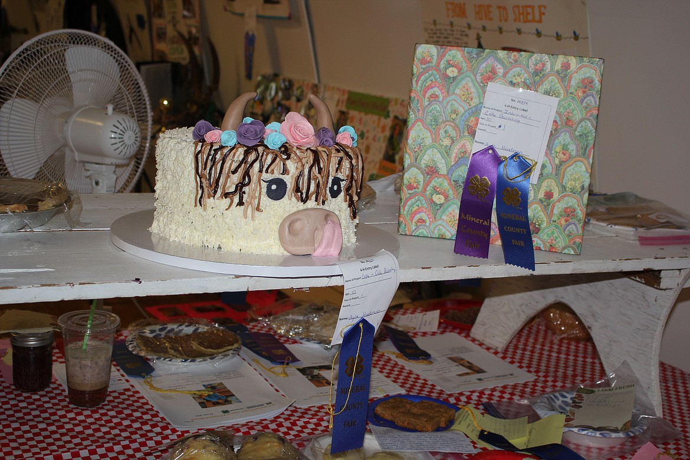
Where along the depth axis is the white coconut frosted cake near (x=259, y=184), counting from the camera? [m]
1.088 meters
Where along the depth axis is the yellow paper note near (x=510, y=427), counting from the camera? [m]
1.269 meters
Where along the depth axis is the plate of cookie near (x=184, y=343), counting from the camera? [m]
1.404 meters
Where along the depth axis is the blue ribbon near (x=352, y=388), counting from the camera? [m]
1.110 meters
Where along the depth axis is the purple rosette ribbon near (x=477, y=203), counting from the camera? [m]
1.218 meters
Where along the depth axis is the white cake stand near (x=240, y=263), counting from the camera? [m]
1.041 meters
